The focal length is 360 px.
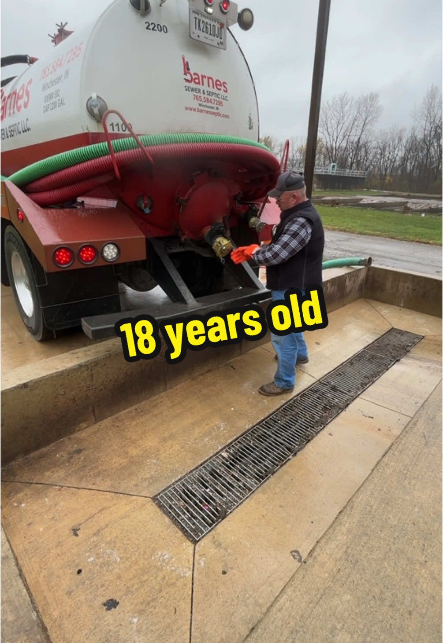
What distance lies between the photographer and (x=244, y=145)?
260cm

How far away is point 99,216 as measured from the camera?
8.18 feet

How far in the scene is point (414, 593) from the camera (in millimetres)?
1562

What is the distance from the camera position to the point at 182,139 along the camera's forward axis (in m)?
2.31

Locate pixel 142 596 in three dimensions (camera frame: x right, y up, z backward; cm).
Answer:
(-33, -116, -152)

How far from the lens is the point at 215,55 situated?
106 inches

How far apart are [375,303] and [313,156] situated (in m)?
2.39

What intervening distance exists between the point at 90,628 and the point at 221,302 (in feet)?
6.65

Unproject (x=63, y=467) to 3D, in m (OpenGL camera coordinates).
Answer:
(-0.94, -0.87, -2.15)

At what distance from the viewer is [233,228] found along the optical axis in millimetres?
3678

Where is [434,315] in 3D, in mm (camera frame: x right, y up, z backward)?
(2762, 80, -4691)

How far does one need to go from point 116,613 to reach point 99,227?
208 cm

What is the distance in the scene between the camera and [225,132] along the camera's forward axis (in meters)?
2.86

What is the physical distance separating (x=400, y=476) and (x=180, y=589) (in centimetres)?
142

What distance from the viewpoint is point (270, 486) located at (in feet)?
6.86

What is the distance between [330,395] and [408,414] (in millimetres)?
583

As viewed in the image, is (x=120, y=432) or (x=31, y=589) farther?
(x=120, y=432)

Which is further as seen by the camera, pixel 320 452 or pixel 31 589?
pixel 320 452

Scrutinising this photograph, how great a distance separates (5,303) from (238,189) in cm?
278

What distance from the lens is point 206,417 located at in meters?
2.62

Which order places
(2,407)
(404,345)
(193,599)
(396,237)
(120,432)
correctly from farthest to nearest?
(396,237)
(404,345)
(120,432)
(2,407)
(193,599)

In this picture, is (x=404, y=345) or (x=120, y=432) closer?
(x=120, y=432)

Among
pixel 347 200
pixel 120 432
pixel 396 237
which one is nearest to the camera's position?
pixel 120 432
